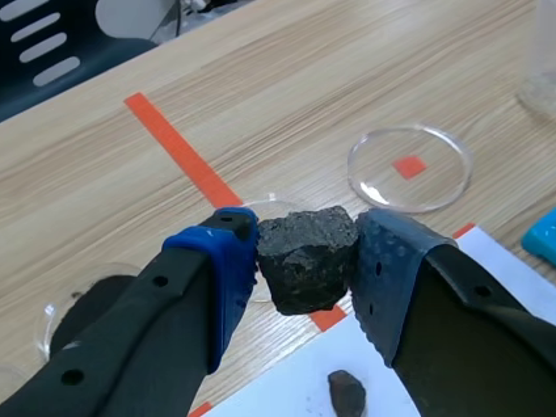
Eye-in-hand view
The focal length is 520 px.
From where this photo was taken, how far away is the rough dark-grey mineral @ column 308, row 257? Measure in cm. around 12.9 cm
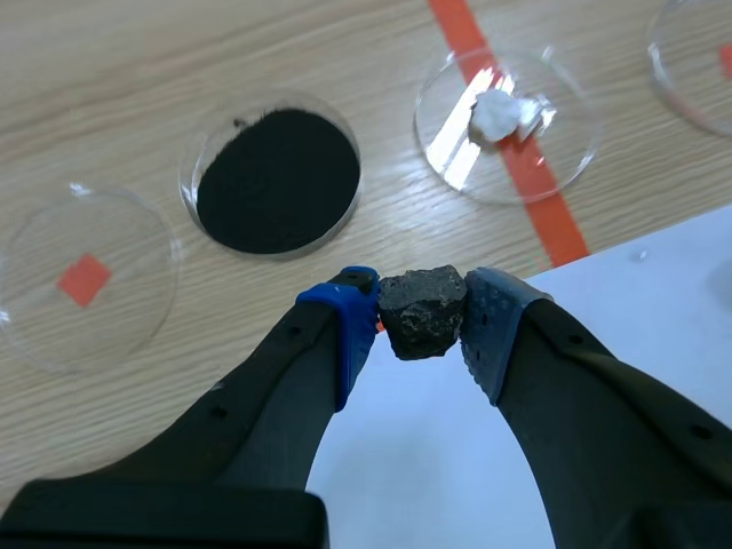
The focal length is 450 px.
From where this photo was taken, how far away is the dark grey mineral @ column 423, row 310? Measure in cm. around 12.7 cm
